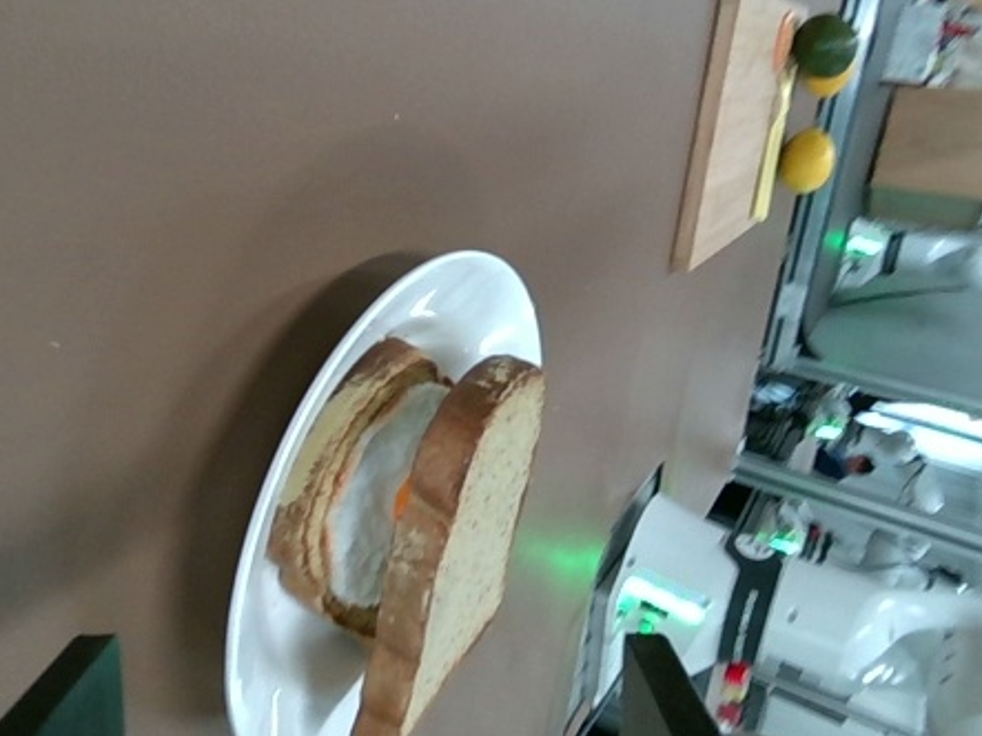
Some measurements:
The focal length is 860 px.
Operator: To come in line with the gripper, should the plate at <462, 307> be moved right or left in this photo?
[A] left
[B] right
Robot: A
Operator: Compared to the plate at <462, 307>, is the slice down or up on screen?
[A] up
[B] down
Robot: B
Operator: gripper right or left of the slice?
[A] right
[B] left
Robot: B
